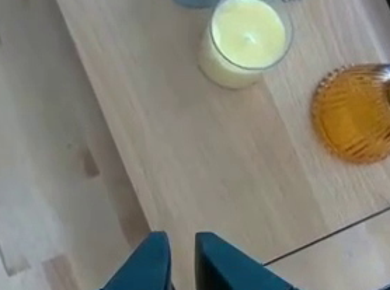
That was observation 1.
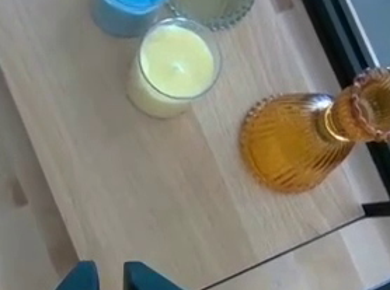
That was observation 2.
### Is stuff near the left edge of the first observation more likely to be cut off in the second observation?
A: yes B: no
A

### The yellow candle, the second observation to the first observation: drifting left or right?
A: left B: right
B

